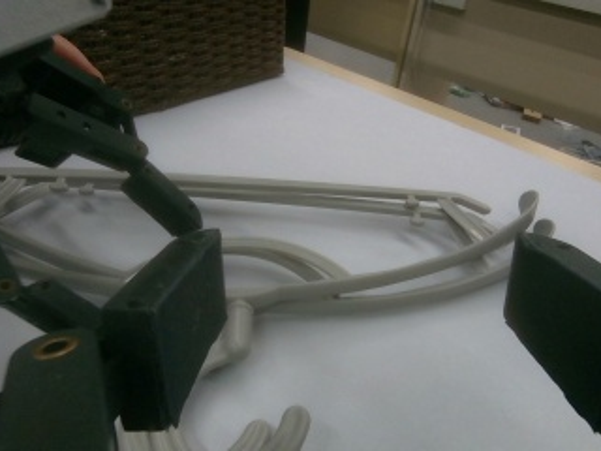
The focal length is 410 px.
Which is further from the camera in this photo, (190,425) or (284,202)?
(284,202)

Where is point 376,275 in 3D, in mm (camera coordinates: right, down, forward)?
(44, 28, 231)

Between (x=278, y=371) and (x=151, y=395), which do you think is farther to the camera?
(x=278, y=371)

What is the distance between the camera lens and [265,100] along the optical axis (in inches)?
18.43

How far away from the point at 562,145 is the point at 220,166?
2.14 meters

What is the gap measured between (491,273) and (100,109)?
239 millimetres

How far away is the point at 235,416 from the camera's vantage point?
18.4cm

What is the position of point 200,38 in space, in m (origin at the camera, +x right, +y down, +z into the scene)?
(-0.102, -0.191, 0.424)

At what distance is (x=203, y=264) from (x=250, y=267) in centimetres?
17.2

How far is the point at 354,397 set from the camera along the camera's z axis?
7.64 inches

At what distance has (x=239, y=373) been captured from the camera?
7.92 inches

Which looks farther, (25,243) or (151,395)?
(25,243)

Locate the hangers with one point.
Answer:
(354, 282)

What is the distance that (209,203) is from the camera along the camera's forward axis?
30.8 centimetres

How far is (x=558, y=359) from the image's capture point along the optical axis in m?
0.08

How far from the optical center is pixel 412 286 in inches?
10.05

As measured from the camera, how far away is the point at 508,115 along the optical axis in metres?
2.11

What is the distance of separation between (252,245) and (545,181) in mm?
296
